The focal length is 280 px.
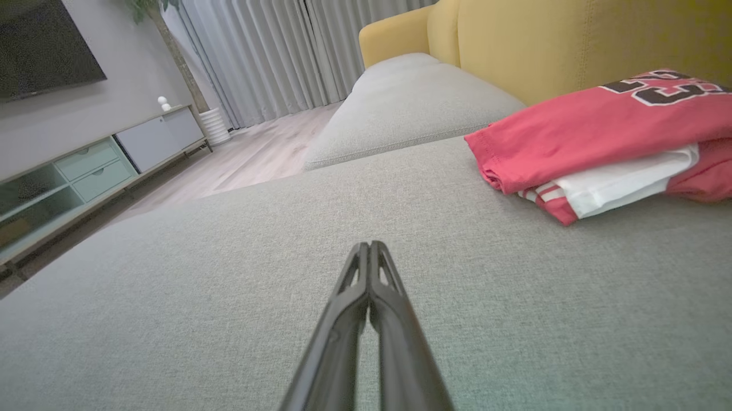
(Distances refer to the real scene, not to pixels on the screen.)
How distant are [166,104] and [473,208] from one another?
3.38 m

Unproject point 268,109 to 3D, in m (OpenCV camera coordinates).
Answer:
(-1.310, -1.587, 3.755)

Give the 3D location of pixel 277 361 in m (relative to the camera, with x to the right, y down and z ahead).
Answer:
(-0.060, 0.090, 0.188)

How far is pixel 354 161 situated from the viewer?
466 millimetres

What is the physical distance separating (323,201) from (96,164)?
2.33 metres

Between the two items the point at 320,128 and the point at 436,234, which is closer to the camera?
the point at 436,234

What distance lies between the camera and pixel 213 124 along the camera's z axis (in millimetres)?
3104

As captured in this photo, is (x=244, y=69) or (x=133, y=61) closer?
(x=133, y=61)

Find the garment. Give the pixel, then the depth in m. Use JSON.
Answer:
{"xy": [600, 143], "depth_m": 0.220}

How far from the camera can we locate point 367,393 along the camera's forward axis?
15.5cm

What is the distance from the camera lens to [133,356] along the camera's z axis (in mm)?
223

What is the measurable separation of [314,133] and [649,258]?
2.49 m

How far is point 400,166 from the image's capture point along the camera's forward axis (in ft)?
1.23

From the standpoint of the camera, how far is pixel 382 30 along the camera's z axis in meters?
2.42

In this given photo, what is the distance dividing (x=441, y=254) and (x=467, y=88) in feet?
2.32

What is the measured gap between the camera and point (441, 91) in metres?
0.77

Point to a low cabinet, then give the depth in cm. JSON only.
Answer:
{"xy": [98, 166], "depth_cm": 182.7}

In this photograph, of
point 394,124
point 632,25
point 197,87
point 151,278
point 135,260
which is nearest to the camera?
point 151,278

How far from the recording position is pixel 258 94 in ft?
12.01
